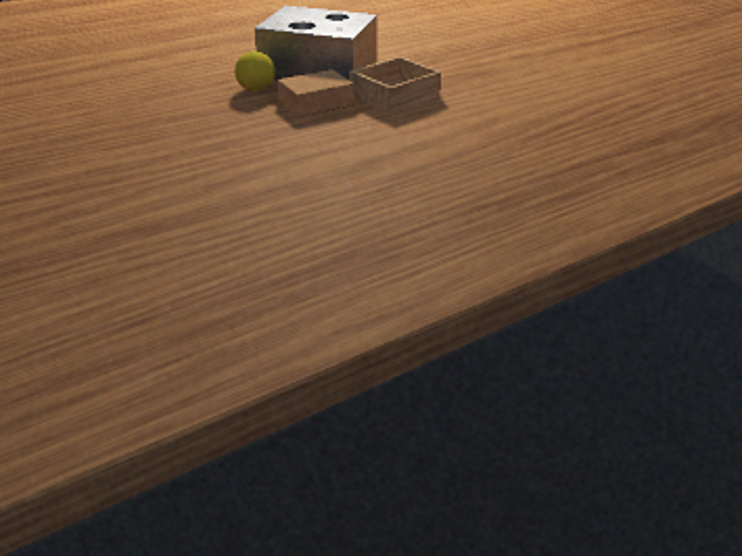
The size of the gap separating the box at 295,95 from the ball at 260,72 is 0.7 in.
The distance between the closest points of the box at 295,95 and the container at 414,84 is 0.3 in.
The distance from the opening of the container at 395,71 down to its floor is 0.9 in.
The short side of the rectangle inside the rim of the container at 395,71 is 2.1 in.
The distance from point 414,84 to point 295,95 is 4.6 in.
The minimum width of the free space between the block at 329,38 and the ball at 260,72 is 0.5 in.
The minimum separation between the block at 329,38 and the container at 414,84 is 0.4 in.
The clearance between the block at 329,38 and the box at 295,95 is 0.4 in.
